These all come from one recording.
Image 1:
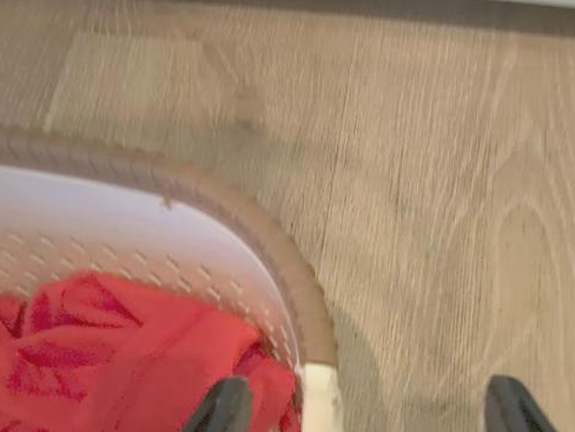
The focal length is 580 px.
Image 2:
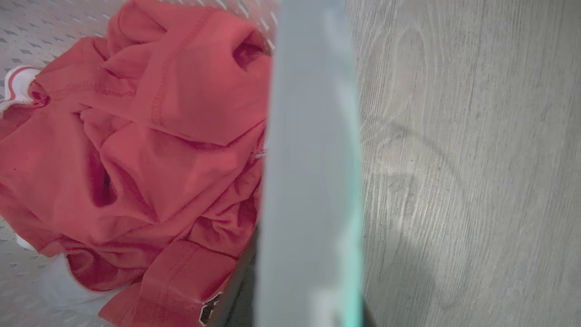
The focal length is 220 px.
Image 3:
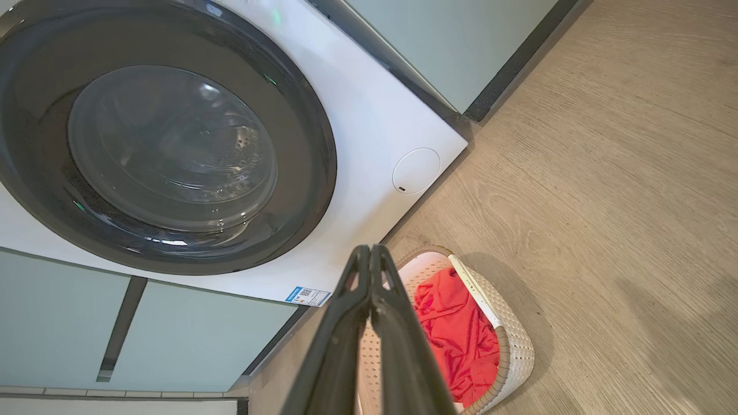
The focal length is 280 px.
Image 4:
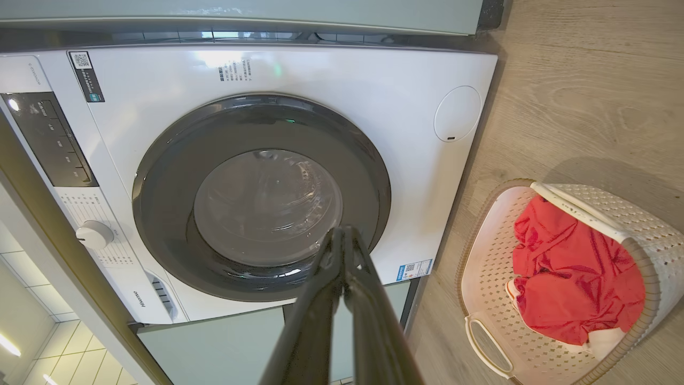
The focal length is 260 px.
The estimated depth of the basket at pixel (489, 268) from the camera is 0.486 m.
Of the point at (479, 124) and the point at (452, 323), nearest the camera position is the point at (479, 124).
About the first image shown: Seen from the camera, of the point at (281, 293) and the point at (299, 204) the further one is the point at (299, 204).
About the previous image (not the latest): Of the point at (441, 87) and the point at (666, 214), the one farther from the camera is the point at (441, 87).
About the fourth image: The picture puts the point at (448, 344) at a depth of 0.806 m.
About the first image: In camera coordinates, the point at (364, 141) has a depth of 0.360 m.
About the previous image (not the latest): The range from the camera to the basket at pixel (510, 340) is 0.321 m.
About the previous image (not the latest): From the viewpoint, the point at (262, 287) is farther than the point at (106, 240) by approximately 0.225 m.
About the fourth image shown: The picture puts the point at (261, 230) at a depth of 0.592 m.
